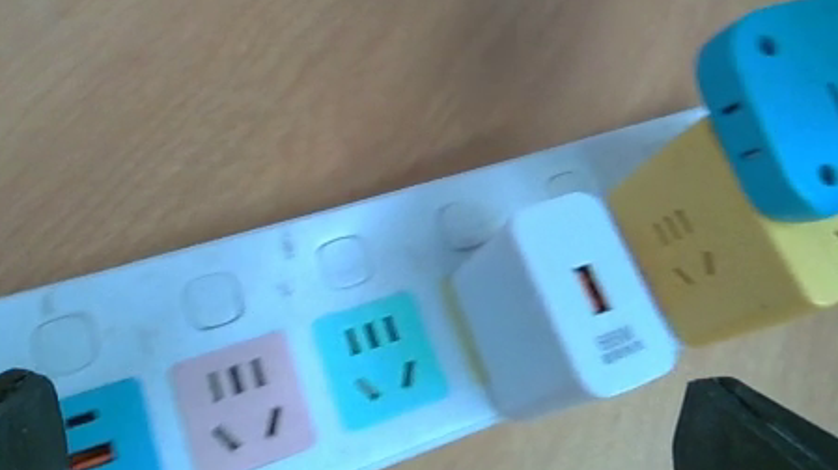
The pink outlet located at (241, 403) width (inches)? 1.3 inches.
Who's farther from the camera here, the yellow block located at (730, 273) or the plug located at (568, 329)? The yellow block.
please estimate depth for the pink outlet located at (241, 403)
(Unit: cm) 20.3 centimeters.
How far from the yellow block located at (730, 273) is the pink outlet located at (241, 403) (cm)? 14.2 centimeters.
